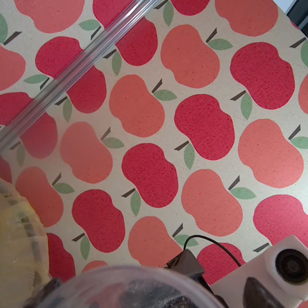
Tell which is farther away: the surface at (277, 266) or the surface at (4, 156).
Answer:
the surface at (4, 156)
Tell which is farther away: the surface at (202, 139) or the surface at (5, 203).
Answer:
the surface at (202, 139)
How far is the surface at (63, 216) from where the picture was taken (mm)? No need to be exact.
Answer:
about 693 mm
I want to know how far the surface at (217, 148) is from the camera. Report lengths in mm. No need to be exact.
Answer:
about 640 mm
Camera distance of the surface at (81, 213) (mm)? No need to be exact.
Answer:
about 685 mm
